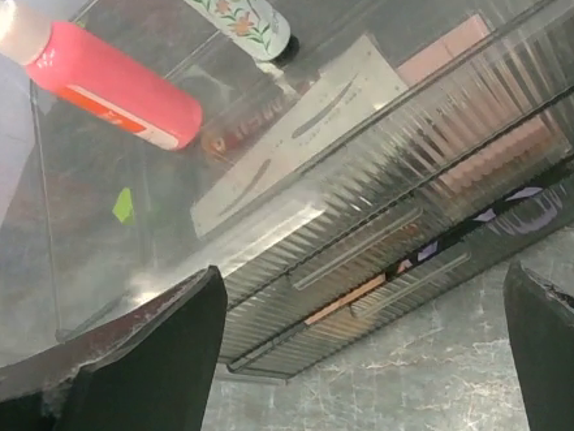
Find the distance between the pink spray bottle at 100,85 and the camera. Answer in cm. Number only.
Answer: 27.8
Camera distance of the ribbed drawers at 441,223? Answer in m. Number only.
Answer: 0.253
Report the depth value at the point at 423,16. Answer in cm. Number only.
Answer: 28.0
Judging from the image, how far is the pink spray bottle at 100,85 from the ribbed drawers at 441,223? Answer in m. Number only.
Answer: 0.172
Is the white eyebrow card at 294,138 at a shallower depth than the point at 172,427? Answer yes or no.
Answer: No
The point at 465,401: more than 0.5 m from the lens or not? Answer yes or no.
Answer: No
